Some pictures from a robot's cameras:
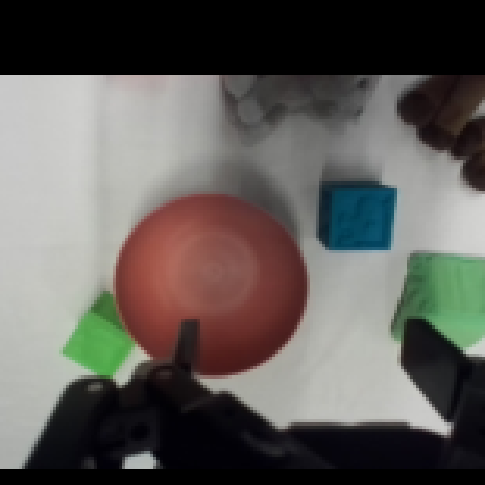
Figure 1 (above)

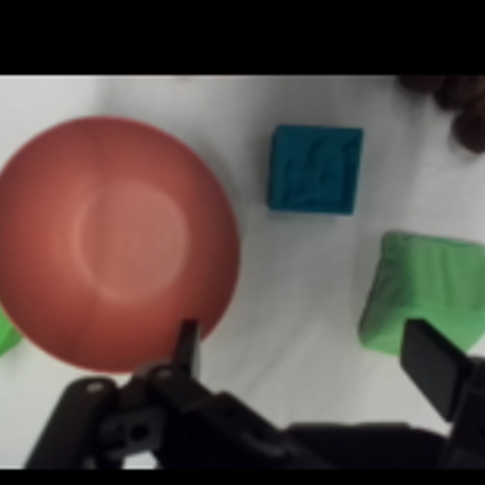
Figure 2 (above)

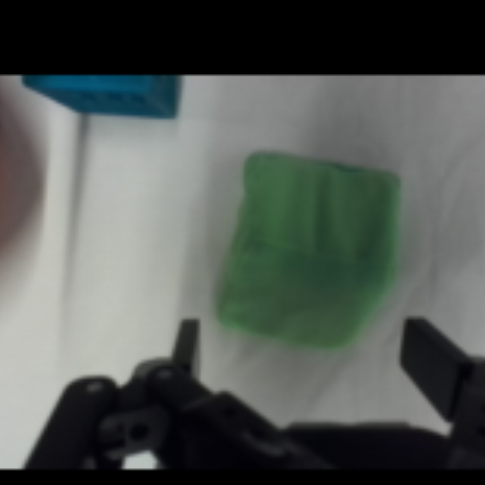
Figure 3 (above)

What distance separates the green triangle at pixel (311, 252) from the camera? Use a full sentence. From the lens, the green triangle at pixel (311, 252) is about 0.171 m away.
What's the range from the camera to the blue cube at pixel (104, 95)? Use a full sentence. The blue cube at pixel (104, 95) sits 0.172 m from the camera.
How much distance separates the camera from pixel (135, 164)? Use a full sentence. In this image, the depth of pixel (135, 164) is roughly 0.216 m.
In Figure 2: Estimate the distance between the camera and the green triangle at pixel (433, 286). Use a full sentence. The green triangle at pixel (433, 286) appears at a camera distance of 0.276 m.
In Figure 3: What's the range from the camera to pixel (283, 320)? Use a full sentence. The estimated depth of pixel (283, 320) from the camera is 0.185 m.
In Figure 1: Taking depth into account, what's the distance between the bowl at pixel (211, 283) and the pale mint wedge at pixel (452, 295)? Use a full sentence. Measured point to point, the bowl at pixel (211, 283) and the pale mint wedge at pixel (452, 295) are 0.239 m apart.
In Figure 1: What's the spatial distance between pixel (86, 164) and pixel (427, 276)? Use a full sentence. Pixel (427, 276) lies at a distance from pixel (86, 164) of about 0.354 m.
